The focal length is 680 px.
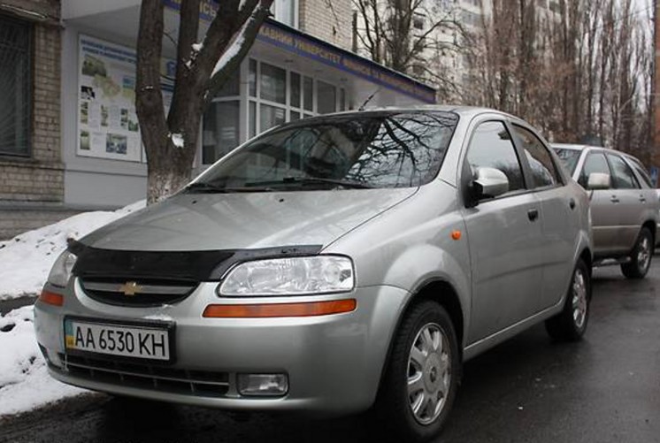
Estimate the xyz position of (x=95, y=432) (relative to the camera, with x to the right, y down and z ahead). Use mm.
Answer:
(-1243, 1119, 3594)

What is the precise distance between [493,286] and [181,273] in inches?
73.8

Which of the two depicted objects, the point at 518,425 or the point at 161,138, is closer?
the point at 518,425

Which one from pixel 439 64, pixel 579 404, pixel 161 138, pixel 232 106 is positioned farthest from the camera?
pixel 439 64

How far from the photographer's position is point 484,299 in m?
3.81

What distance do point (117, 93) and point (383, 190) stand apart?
8525 mm

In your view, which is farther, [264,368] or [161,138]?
[161,138]

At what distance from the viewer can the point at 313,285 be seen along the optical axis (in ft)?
9.30

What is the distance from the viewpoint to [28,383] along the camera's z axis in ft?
13.5

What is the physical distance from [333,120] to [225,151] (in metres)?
8.56

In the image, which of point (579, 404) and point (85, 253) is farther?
point (579, 404)

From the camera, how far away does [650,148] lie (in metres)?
30.5

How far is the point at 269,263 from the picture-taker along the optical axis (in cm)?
288

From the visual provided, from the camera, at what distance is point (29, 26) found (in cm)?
980

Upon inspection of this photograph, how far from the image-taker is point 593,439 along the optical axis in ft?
11.3

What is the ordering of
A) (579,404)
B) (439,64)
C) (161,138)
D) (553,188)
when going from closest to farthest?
(579,404)
(553,188)
(161,138)
(439,64)

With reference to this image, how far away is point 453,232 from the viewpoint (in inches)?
141

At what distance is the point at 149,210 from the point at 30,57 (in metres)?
7.26

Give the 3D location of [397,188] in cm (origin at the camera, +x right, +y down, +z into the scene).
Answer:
(36, -17, 357)

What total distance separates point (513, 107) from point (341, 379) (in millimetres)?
19709

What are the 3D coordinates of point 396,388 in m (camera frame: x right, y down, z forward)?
(0.30, 0.75, 3.05)

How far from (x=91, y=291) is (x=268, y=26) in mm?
8460

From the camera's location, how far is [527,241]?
436 centimetres
